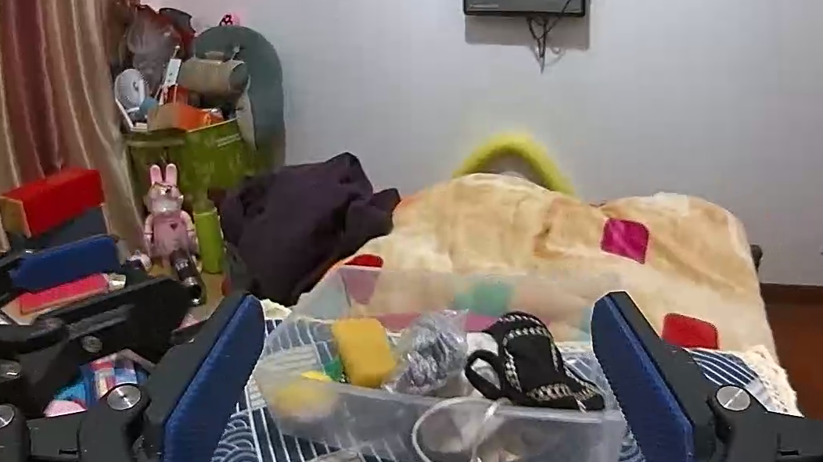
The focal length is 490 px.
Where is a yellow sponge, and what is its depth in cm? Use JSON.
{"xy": [362, 342], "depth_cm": 33.8}
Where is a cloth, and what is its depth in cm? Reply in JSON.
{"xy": [297, 219], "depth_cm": 85.2}
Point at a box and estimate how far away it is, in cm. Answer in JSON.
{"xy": [519, 442], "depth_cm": 25.8}
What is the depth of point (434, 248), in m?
0.845
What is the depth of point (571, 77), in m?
1.540
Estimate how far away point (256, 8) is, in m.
1.855
